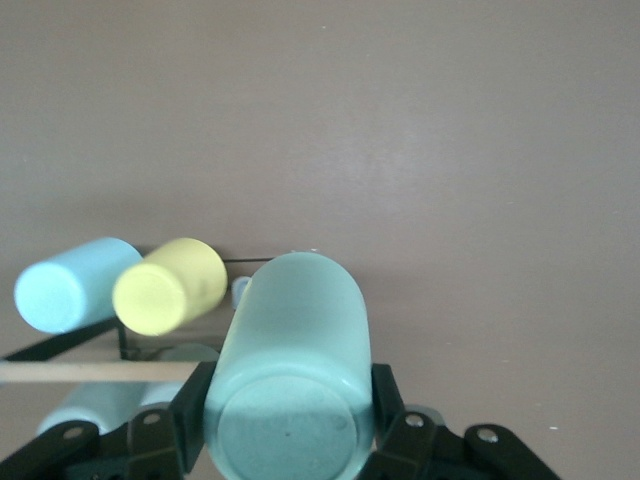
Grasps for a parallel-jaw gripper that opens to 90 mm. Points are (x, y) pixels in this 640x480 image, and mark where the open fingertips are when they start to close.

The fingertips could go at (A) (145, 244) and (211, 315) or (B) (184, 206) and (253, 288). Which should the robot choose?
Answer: A

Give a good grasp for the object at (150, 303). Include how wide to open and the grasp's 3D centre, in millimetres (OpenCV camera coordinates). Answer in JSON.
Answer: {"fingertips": [[148, 242], [189, 333]], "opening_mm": 83, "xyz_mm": [-127, 39, 320]}

